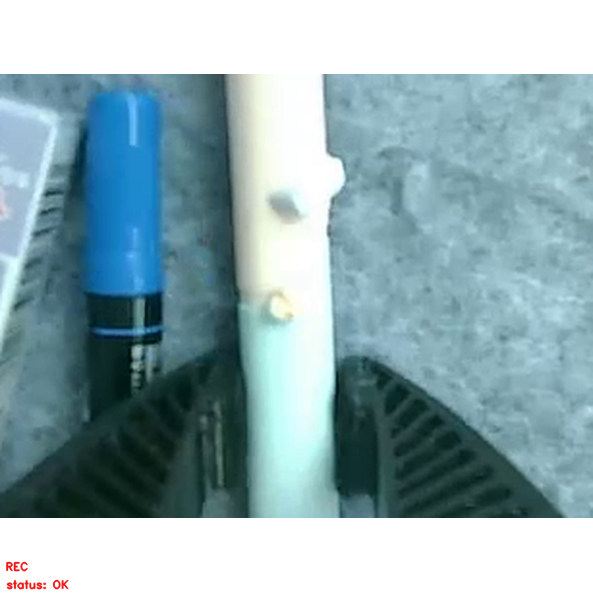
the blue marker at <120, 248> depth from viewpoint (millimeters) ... 111
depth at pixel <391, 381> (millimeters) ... 114
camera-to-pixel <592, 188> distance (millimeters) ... 118
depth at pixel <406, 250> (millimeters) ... 119
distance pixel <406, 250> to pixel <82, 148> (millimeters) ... 46
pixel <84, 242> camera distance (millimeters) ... 115
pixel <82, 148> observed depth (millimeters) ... 114
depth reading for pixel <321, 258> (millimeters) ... 113
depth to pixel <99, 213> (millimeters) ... 111
